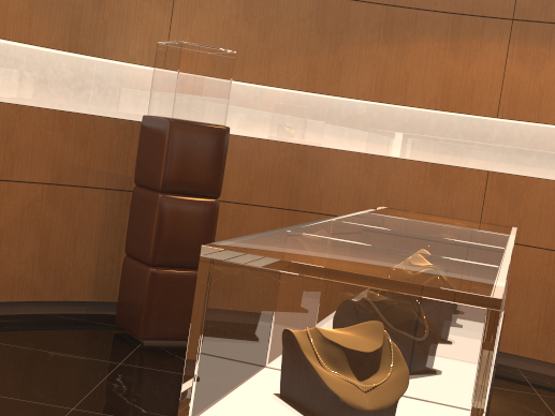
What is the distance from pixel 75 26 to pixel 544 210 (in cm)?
367

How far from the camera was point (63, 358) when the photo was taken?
5595 mm

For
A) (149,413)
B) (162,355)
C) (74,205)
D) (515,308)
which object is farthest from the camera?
(515,308)

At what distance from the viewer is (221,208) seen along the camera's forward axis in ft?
23.8

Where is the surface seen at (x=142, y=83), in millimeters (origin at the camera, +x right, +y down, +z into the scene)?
(-982, -908, 6871)

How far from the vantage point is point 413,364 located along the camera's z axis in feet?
6.03

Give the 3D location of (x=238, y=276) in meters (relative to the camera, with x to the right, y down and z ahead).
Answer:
(-0.08, 0.14, 1.92)

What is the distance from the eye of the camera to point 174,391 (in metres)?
5.25

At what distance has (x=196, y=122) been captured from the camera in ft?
20.4

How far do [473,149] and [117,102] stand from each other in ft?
8.91

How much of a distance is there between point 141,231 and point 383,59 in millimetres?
2407

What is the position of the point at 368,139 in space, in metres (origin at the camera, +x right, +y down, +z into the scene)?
(0.71, -0.53, 7.41)

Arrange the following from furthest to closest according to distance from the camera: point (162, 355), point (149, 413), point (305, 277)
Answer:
point (162, 355) > point (149, 413) > point (305, 277)

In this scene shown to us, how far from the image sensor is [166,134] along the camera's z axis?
241 inches

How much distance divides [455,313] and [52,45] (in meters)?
5.11

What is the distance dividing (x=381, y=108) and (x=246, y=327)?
5.63 m

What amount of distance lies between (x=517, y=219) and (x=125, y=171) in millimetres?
2957

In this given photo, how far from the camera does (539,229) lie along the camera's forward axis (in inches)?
283

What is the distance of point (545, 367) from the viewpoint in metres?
7.21

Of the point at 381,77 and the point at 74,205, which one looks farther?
the point at 381,77

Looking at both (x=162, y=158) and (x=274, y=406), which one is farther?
(x=162, y=158)

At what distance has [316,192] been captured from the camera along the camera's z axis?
24.3 ft
